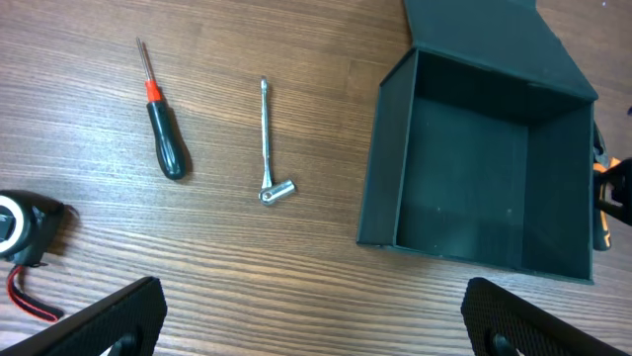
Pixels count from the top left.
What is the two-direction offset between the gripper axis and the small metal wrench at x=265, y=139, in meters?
0.051 metres left / 0.034 metres down
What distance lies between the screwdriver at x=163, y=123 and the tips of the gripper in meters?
0.258 metres
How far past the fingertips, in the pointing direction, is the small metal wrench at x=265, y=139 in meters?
0.234 metres
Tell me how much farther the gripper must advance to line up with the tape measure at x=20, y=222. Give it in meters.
0.131 metres
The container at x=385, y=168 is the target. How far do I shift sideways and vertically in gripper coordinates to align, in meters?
0.064 metres right / 0.049 metres down
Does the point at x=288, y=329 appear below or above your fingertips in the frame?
below
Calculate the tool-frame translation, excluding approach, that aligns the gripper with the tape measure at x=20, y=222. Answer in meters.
0.225 metres left / 0.064 metres down
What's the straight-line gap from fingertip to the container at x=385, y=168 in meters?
0.213 metres
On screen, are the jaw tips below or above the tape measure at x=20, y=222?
below
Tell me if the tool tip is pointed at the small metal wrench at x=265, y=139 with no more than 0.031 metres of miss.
no
